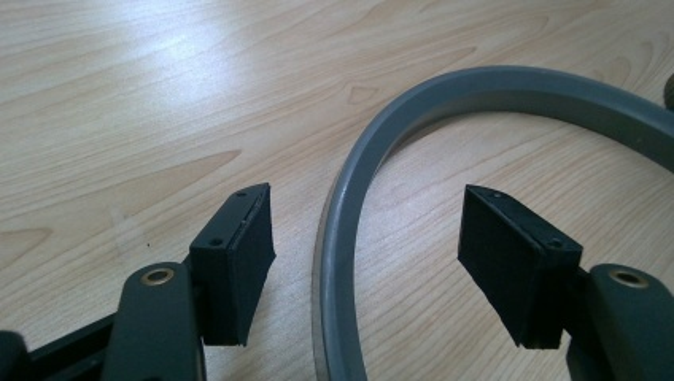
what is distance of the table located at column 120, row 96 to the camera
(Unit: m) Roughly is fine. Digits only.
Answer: 0.15
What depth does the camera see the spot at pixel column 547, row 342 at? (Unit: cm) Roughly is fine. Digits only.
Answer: 7
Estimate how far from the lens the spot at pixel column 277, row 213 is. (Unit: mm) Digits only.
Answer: 138
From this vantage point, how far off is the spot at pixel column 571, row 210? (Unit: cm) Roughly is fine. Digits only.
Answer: 17
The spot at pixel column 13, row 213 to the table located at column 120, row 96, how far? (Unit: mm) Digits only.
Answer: 64
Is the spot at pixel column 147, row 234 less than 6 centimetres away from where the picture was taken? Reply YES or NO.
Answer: NO
